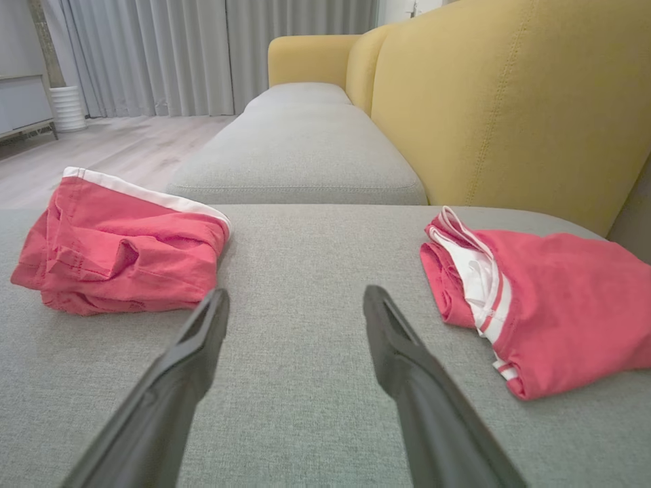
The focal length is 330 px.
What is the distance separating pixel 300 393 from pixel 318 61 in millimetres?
2890

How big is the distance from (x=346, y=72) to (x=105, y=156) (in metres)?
1.819

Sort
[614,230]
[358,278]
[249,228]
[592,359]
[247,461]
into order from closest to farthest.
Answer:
1. [247,461]
2. [592,359]
3. [358,278]
4. [249,228]
5. [614,230]

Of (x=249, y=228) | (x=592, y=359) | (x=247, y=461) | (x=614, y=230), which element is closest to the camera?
(x=247, y=461)

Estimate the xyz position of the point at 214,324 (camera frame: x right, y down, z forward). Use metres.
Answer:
(-0.031, 0.022, 0.090)

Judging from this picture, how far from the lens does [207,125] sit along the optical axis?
10.299 feet

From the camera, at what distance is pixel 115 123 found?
325.8 centimetres

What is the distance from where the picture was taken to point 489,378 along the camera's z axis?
0.222 meters

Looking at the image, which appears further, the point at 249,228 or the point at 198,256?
the point at 249,228

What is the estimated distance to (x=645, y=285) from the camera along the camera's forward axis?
0.286 metres

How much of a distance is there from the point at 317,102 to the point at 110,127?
254.0 cm

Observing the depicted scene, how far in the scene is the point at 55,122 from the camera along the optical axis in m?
2.634

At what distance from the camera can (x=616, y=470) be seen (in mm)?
180

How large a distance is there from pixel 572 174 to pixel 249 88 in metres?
3.529

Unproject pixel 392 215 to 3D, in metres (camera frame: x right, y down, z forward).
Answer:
(0.085, -0.035, 0.446)

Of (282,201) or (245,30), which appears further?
(245,30)

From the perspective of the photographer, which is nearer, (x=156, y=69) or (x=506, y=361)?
(x=506, y=361)

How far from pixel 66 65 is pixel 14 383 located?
414.5cm

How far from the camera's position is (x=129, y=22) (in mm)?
3160

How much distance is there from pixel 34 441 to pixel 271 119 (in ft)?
3.550

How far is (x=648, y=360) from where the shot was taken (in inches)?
9.03

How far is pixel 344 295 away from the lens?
0.281 metres

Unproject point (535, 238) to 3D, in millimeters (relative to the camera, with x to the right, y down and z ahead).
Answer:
(201, -4, 342)
